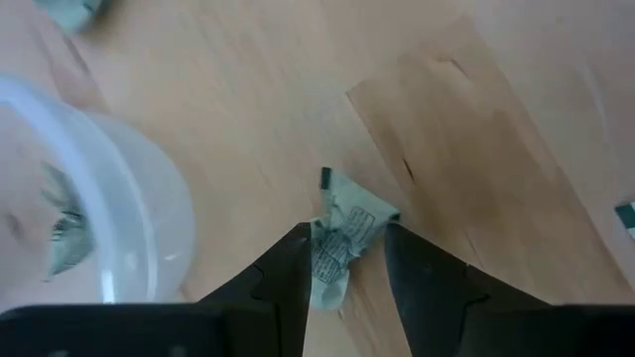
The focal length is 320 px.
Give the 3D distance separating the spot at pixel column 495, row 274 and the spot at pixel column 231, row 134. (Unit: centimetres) approx 10.3 cm
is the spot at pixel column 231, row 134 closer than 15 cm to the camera Yep.
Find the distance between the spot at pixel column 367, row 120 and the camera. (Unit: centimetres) Maybe 10.7 cm.
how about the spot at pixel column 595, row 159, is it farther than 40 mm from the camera Yep.
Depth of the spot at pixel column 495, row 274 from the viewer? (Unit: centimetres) 10.3 cm or so.
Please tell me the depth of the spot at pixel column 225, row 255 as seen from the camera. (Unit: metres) Maybe 0.128 m.
